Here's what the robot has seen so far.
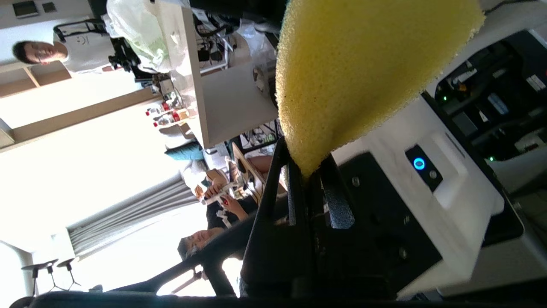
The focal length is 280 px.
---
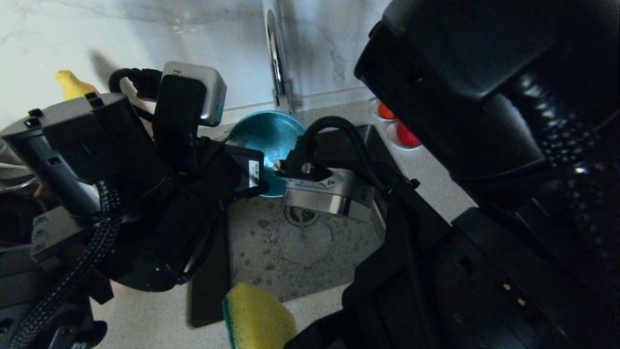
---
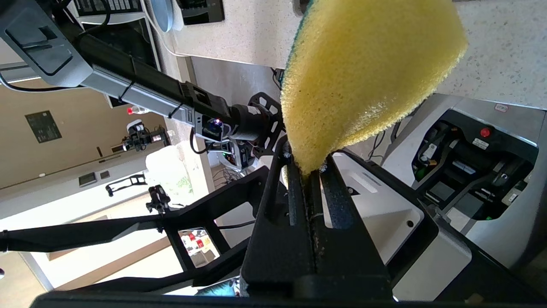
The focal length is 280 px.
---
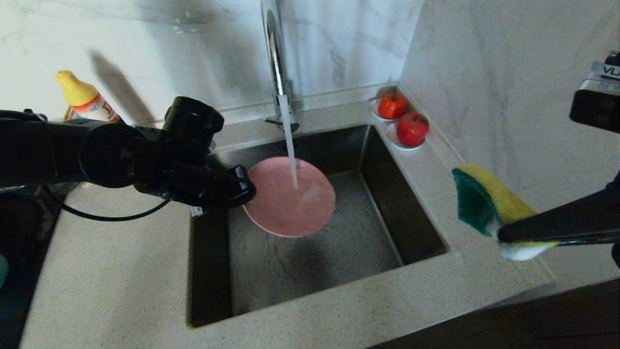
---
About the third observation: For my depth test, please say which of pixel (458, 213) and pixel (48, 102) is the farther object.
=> It's pixel (48, 102).
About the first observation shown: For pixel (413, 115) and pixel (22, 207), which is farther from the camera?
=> Pixel (22, 207) is deeper.
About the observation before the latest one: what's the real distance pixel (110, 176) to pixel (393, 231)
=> roughly 10.9 ft
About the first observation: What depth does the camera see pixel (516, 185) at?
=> Approximately 2.9 ft.
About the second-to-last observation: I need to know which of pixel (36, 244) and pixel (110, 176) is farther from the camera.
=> Pixel (110, 176) is more distant.
